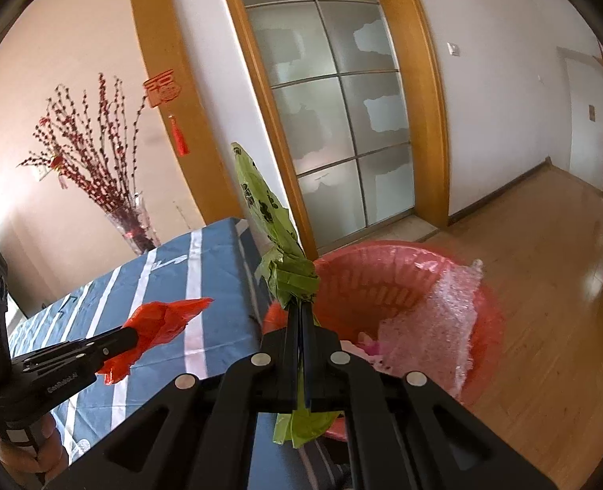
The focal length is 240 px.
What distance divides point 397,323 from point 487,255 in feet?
4.152

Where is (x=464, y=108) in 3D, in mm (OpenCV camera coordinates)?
(1033, -871, 1115)

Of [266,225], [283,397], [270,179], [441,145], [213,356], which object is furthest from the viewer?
[441,145]

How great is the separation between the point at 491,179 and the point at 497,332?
6.491 feet

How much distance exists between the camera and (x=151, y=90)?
1.049 feet

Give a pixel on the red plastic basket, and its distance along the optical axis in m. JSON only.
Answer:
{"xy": [494, 308], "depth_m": 0.203}

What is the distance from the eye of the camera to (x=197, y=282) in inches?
15.11

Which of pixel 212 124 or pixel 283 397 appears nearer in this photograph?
pixel 283 397

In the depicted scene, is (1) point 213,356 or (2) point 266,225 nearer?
(2) point 266,225

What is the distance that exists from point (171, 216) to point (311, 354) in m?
0.984

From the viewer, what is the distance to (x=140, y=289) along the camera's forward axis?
0.411 metres

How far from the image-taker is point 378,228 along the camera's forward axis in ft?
5.491

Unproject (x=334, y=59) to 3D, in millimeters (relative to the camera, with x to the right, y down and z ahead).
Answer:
(183, -1017, 1048)

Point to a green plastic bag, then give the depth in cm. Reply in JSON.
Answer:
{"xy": [272, 225], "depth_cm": 11.7}

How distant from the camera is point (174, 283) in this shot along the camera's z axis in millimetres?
397

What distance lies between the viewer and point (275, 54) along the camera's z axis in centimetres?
95.0

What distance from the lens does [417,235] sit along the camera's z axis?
1521 mm

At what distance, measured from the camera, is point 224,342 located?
26.6 cm

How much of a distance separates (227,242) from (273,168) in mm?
571
